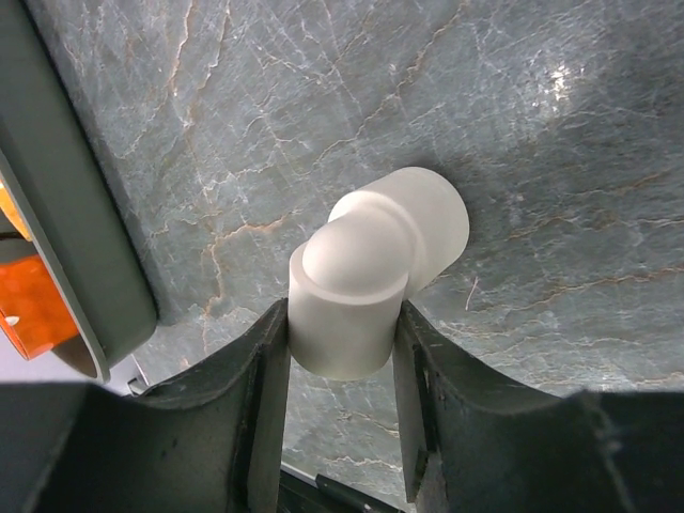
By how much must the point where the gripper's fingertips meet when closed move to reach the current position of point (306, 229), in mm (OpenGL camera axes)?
(-18, 32, -45)

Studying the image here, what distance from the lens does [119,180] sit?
302 millimetres

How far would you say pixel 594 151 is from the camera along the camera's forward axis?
10.8cm

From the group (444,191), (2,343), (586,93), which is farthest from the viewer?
(2,343)

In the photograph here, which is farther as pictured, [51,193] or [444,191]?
[51,193]

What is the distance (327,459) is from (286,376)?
175mm

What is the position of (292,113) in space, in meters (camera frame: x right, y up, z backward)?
(-0.023, 0.058, -0.170)

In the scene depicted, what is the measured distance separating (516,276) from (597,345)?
0.105ft

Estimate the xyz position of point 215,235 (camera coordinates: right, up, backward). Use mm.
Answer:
(-79, 13, -248)

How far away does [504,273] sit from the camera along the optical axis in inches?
5.49

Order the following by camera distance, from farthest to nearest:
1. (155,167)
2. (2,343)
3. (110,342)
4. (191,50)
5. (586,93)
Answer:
1. (2,343)
2. (110,342)
3. (155,167)
4. (191,50)
5. (586,93)

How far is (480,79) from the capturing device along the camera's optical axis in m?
0.12

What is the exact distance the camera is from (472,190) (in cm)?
13.5

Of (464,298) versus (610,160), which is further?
(464,298)

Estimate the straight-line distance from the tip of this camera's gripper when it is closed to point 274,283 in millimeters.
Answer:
89

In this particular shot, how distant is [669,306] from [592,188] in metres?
0.04

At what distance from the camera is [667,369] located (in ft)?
0.39

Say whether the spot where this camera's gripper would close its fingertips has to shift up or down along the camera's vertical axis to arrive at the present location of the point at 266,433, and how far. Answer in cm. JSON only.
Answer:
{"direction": "down", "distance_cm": 2.1}

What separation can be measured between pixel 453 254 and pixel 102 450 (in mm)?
119

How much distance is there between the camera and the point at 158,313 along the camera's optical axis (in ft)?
1.20

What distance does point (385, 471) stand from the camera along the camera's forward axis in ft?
0.78

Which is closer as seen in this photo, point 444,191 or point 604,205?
point 604,205

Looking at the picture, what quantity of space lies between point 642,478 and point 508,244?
0.11m

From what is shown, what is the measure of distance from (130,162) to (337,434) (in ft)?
0.73

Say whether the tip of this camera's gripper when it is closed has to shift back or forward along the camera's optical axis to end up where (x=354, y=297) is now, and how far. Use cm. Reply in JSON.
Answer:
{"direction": "back", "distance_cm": 4.0}

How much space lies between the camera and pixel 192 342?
343mm

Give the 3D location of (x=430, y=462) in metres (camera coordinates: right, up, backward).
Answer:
(0.016, -0.039, -0.079)
